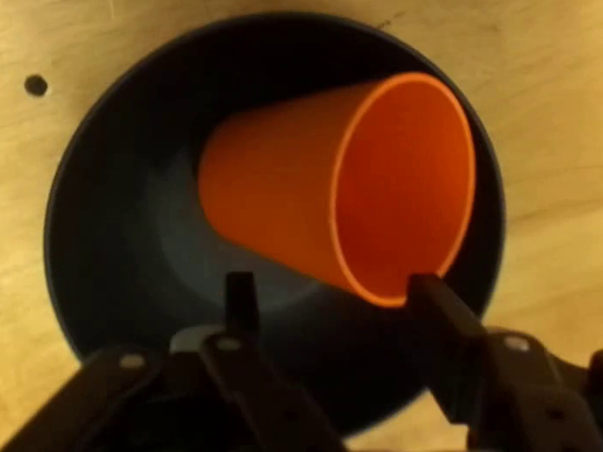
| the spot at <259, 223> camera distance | 23.3 centimetres |
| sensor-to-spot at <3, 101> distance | 27.3 centimetres |
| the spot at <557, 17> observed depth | 31.7 centimetres |
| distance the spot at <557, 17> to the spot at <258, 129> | 16.5 centimetres |
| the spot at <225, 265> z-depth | 30.9 centimetres |
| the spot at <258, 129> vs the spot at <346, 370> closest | the spot at <258, 129> |
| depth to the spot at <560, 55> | 32.2 centimetres |
